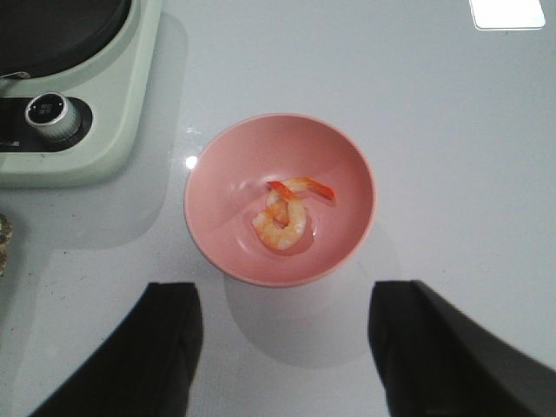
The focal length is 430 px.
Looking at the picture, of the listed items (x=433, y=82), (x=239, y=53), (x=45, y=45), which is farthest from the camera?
(x=239, y=53)

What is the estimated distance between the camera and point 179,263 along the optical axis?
0.345 meters

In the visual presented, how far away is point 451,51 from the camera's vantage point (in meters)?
0.425

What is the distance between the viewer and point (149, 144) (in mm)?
395

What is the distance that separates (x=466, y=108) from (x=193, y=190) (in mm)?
262

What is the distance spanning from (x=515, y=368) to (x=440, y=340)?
0.016 metres

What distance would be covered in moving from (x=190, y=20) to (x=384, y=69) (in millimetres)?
212

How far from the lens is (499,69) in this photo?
0.413 metres

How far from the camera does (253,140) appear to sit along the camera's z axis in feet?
1.096

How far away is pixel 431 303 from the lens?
0.096 metres

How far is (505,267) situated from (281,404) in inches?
7.73

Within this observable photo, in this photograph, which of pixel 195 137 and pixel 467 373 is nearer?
pixel 467 373

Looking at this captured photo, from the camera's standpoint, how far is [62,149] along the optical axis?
325 millimetres

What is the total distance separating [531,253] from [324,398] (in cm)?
19.3

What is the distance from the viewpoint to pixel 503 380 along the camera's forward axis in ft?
0.233

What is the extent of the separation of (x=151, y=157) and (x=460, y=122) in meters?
0.281

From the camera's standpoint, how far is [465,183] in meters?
0.362

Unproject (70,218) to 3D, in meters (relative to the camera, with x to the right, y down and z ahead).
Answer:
(-0.174, 0.017, 0.367)

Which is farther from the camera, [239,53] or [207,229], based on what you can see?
[239,53]

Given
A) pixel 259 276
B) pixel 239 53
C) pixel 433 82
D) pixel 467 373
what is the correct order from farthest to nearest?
pixel 239 53
pixel 433 82
pixel 259 276
pixel 467 373

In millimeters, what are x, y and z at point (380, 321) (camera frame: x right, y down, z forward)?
(25, 29, 102)

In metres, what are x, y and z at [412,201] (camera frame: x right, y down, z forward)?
(0.114, 0.002, 0.358)

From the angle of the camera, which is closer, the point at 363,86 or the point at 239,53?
the point at 363,86
